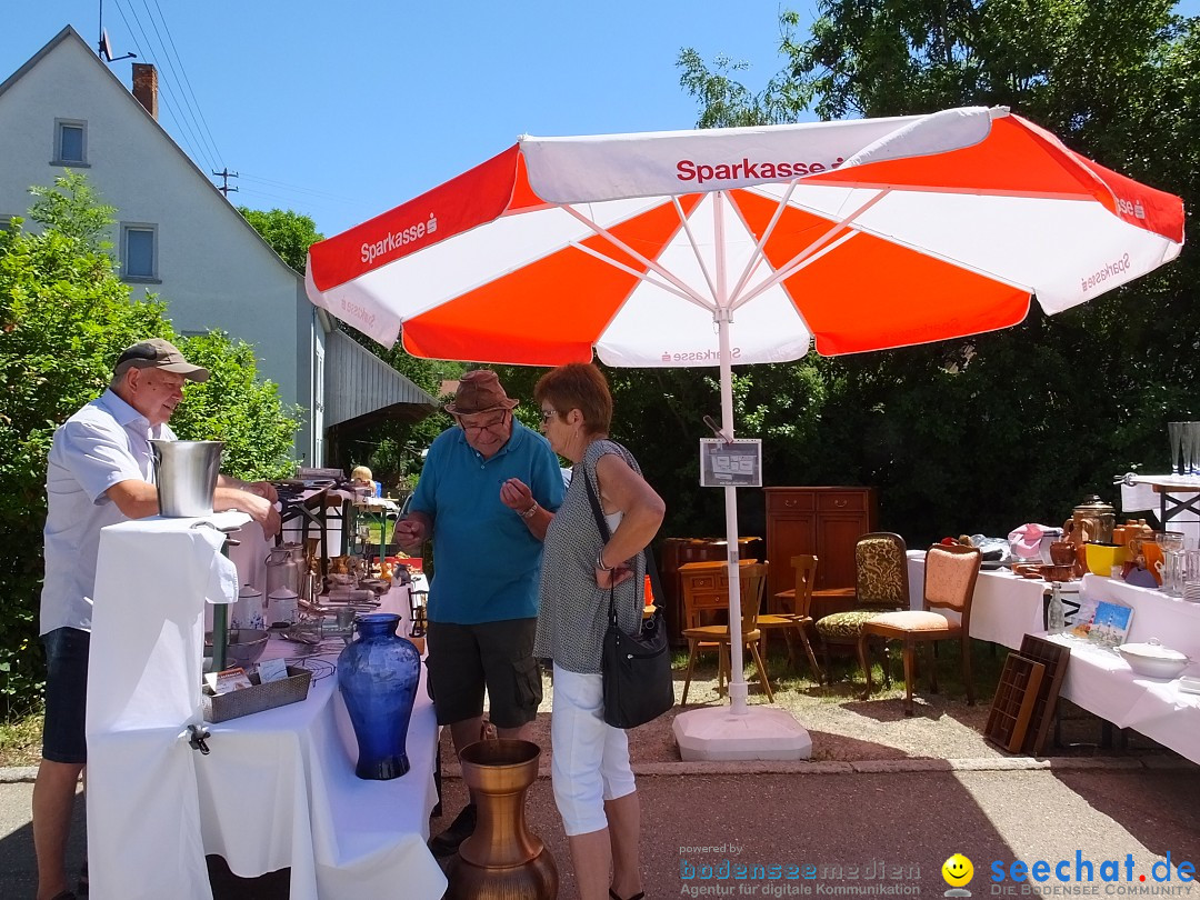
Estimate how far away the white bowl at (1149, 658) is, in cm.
396.1
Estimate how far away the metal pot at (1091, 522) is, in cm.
517.2
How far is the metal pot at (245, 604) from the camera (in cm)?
327.9
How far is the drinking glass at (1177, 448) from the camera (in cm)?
480.5
